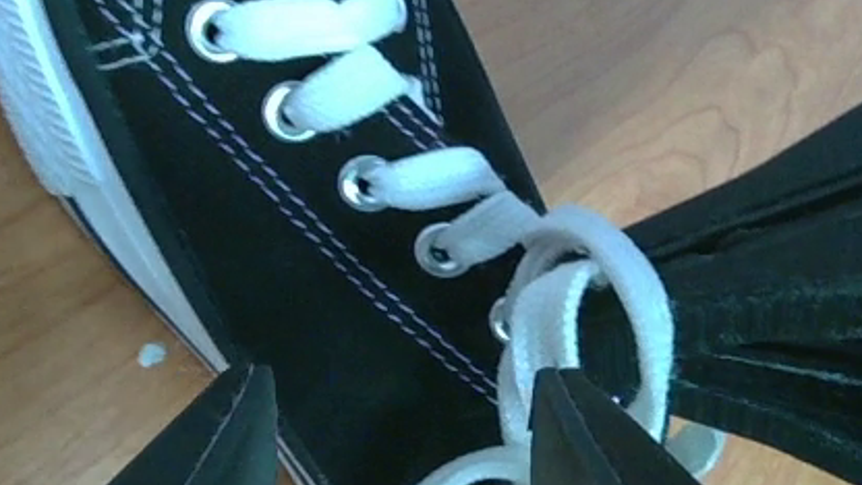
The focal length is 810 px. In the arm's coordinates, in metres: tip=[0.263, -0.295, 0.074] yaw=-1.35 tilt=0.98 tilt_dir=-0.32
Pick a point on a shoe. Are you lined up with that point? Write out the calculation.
Shoe: pixel (231, 59)
Spot straight below the gripper: (406, 418)
Gap right in the image ~ -0.014 m
Gap up in the image ~ 0.051 m
Image right, in the arm's axes = (cos(yaw), sin(yaw)) = (cos(-1.35), sin(-1.35)) = (0.219, -0.976)
Image up, in the arm's axes = (-sin(yaw), cos(yaw)) = (0.976, 0.219)
Move = gap right * image right + gap up * image up = -0.014 * (0.219, -0.976) + 0.051 * (0.976, 0.219) = (0.047, 0.025) m
Goal = tip + move = (0.263, -0.295) + (0.047, 0.025) = (0.310, -0.270) m
Length of the move = sqrt(0.047**2 + 0.025**2) = 0.053 m
Lined up (within 0.02 m)? 0.053 >= 0.02, so no
